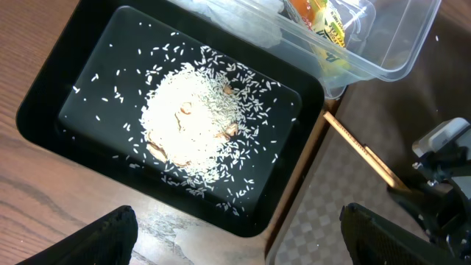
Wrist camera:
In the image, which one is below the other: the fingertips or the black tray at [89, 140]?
the fingertips
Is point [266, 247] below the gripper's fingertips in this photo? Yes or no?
yes
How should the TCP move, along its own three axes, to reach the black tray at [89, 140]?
6.6 in to the left, then 2.1 in down, then 6.5 in forward
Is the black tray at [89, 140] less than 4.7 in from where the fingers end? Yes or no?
no
